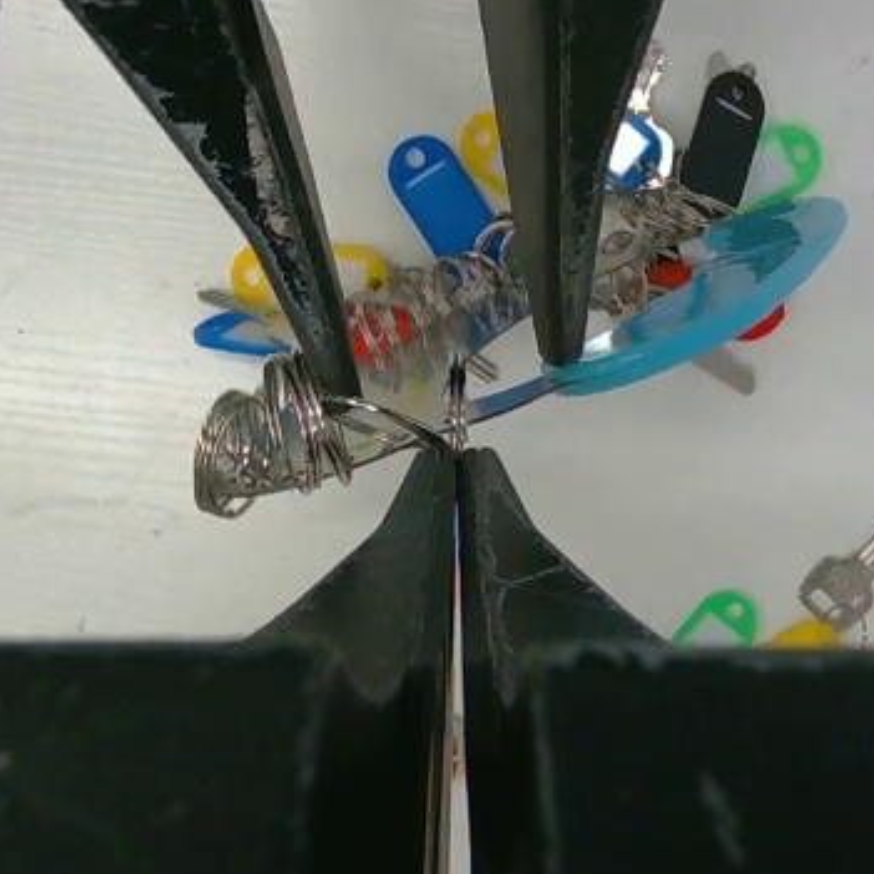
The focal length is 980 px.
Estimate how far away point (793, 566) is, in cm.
33.0
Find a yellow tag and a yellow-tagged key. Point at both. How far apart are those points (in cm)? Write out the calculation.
Yellow tag: at (469, 155), depth ≈ 30.3 cm
Yellow-tagged key: at (364, 272), depth ≈ 30.3 cm
Gap across the image ≈ 4.9 cm
Depth gap = 30.3 − 30.3 = 0.0 cm
Distance = √(gap across the image² + depth gap²) = √(4.9² + 0.0²) = 4.9 cm
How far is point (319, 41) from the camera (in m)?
0.294
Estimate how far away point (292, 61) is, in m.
0.295
